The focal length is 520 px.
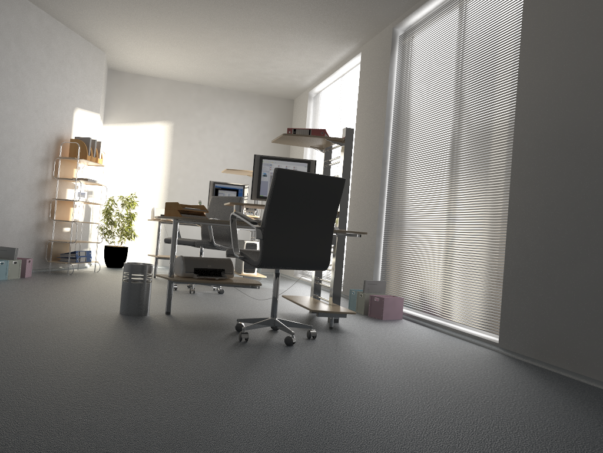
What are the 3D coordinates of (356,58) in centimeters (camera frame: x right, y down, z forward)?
(69, -209, 651)

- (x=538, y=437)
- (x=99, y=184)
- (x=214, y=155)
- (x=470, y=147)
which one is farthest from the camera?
(x=214, y=155)

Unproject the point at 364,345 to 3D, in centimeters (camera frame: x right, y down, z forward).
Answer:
(40, 76, 335)

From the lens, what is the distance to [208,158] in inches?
334

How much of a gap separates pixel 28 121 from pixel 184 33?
2052mm

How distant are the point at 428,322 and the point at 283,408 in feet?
8.65

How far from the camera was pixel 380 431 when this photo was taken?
1832mm

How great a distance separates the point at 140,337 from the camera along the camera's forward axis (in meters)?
3.04

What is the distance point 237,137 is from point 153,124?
133 cm

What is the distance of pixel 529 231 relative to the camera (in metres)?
3.34

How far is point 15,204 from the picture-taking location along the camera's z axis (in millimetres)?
5749

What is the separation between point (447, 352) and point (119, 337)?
6.60 ft

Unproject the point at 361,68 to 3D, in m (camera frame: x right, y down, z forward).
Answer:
(0.71, -1.88, 6.22)

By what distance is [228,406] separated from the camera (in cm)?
197

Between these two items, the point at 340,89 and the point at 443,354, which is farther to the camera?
the point at 340,89

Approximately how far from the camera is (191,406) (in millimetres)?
1937

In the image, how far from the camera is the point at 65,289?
15.9ft

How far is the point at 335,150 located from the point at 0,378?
5.48 m

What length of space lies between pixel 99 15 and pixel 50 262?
290 cm

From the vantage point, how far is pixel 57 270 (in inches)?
257

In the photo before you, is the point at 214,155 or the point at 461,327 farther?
the point at 214,155

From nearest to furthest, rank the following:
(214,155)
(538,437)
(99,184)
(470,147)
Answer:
(538,437)
(470,147)
(99,184)
(214,155)
